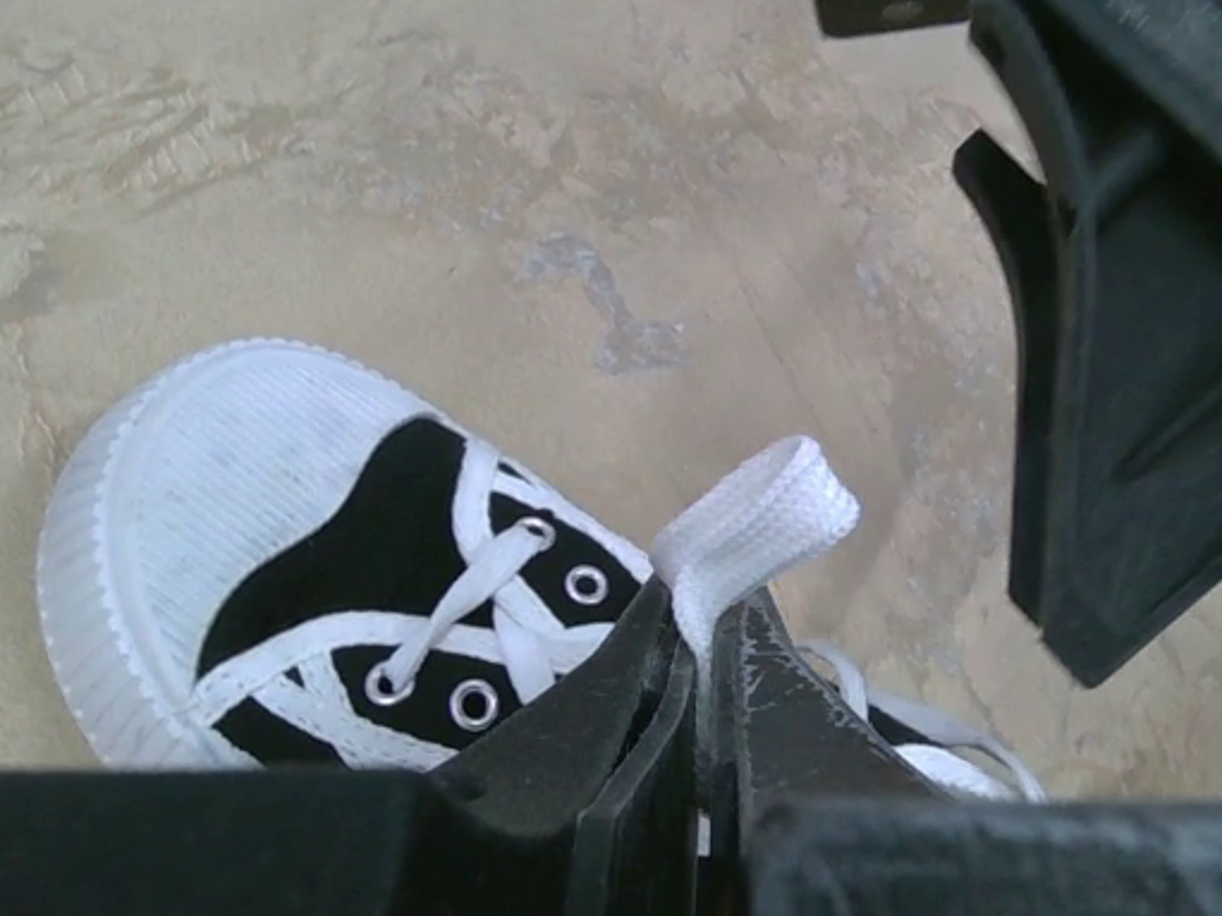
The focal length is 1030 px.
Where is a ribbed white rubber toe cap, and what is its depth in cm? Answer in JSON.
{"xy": [211, 469], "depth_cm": 19.6}
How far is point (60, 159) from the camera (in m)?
0.254
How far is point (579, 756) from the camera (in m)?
0.080
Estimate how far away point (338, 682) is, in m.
0.184
